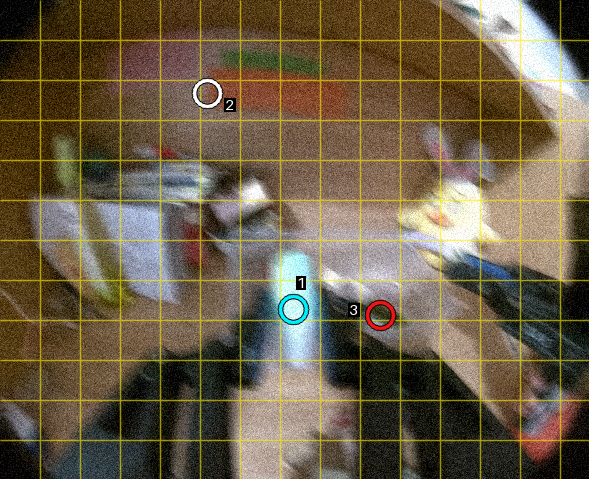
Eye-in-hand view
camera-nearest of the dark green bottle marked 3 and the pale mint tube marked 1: the pale mint tube
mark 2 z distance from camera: 25.9 cm
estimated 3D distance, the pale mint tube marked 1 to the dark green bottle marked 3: 17.0 cm
